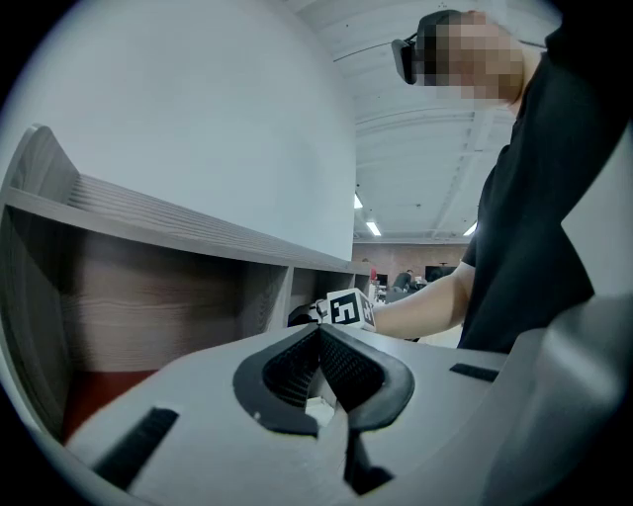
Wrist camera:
[request] From this vantage point, how far off is the spot at pixel (413, 212), in centimeters? Reply in plain English.
[reply] The depth is 314.8cm.
[request] From this vantage point, how far off is the spot at pixel (203, 222), in centimeters? Reply in plain English.
[reply] The depth is 20.6cm.
[request] From this vantage point, how far off is the spot at pixel (311, 145), in centimeters? Reply in plain English.
[reply] The depth is 48.5cm.
[request] From this vantage point, how far off is the spot at pixel (390, 188), in centimeters? Reply in plain English.
[reply] The depth is 250.5cm.
[request] From this vantage point, how far off is the spot at pixel (332, 193), in centimeters? Reply in plain English.
[reply] The depth is 64.3cm.
[request] From this vantage point, how far off is the spot at pixel (400, 222), in centimeters? Reply in plain English.
[reply] The depth is 371.5cm.
